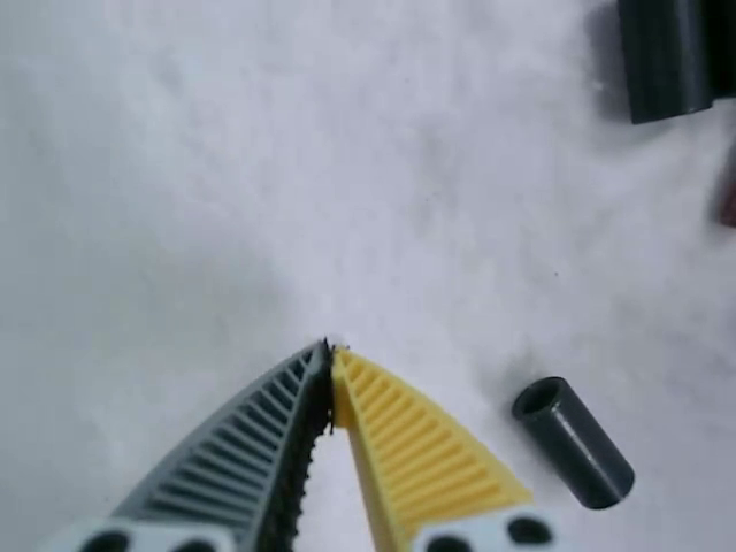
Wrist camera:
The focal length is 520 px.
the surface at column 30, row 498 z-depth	16.5 centimeters
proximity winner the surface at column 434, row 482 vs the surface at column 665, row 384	The surface at column 434, row 482
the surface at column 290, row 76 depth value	14.1 centimeters
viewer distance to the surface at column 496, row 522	7.7 centimeters
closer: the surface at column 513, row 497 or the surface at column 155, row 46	The surface at column 513, row 497
